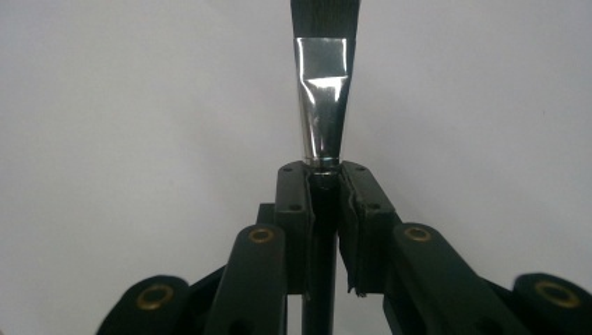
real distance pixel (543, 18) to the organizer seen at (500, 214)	No organizer in this image.
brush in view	Yes.
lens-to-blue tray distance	Not in this picture.
